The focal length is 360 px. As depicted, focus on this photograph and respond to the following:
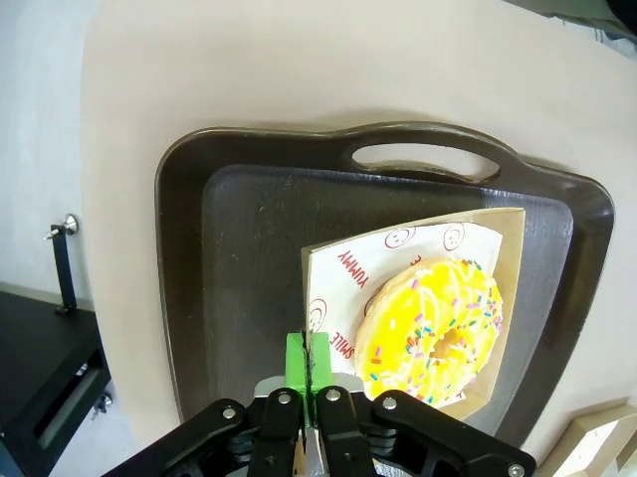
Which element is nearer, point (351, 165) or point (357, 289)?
point (357, 289)

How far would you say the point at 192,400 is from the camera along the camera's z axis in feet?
0.765

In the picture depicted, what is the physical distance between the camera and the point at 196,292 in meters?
0.216

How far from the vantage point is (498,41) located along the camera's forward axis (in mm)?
178

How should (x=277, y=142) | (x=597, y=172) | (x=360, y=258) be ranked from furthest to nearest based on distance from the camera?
(x=597, y=172), (x=277, y=142), (x=360, y=258)

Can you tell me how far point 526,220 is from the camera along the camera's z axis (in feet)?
0.689

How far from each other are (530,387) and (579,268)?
0.354 feet

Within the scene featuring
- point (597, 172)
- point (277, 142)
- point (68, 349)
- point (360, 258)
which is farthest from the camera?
point (68, 349)

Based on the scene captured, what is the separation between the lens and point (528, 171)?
0.588ft

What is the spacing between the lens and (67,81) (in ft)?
2.906

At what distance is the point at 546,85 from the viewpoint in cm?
18.5

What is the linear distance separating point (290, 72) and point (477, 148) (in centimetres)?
10.9

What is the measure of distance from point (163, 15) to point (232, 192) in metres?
0.118

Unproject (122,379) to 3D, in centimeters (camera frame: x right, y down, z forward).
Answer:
(-15.9, 11.1, 24.9)

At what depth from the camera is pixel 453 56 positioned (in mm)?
182

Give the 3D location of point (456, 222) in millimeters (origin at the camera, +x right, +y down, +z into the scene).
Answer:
(67, -10, 166)

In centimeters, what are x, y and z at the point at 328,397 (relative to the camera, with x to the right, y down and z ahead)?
(0.3, 4.7, 10.2)

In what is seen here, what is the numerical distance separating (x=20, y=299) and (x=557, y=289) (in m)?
1.605

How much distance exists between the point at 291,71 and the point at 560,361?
275mm

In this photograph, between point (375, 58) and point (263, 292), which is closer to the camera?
point (375, 58)

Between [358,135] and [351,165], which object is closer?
[358,135]

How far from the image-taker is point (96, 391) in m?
1.012

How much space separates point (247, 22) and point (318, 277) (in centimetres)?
14.7
